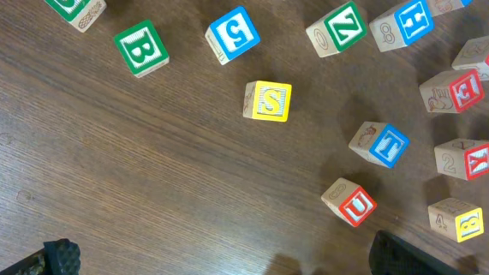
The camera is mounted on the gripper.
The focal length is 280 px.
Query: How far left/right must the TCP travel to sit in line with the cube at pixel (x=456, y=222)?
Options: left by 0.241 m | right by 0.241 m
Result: right by 0.241 m
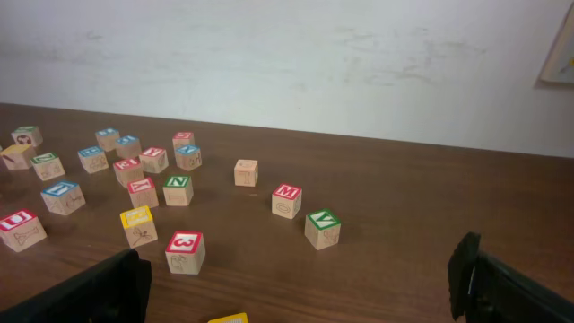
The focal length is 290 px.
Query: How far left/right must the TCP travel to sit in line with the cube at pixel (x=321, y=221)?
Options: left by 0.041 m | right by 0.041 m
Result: right by 0.041 m
